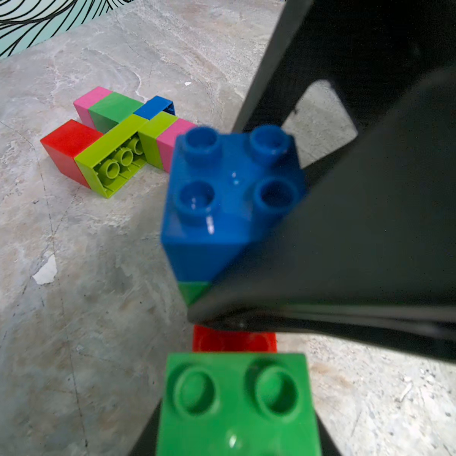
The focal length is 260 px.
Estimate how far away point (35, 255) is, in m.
0.182
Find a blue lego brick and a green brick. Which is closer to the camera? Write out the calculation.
Blue lego brick: at (157, 105), depth ≈ 23.0 cm
Green brick: at (263, 418), depth ≈ 5.2 cm
Comparison: 5.2 < 23.0
Closer to the camera: green brick
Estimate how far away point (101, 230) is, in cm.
19.3
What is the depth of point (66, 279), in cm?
17.2
